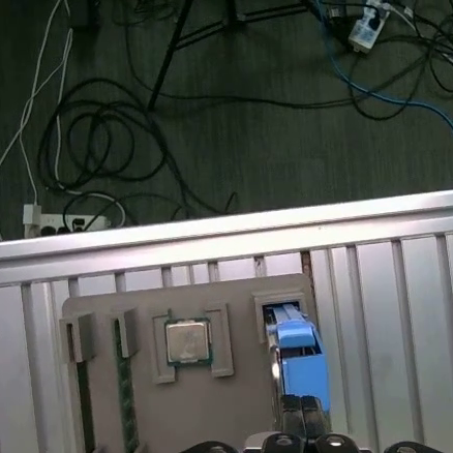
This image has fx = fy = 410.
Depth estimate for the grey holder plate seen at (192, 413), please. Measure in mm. Estimated at 338 millimetres.
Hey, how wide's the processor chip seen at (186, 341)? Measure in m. It's about 0.034 metres across.
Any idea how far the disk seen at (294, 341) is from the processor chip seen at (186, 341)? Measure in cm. Best guess: 15.7 centimetres.
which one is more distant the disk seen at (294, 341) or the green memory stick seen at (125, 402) The green memory stick.
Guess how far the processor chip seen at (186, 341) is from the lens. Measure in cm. Somewhere near 32.8 centimetres.
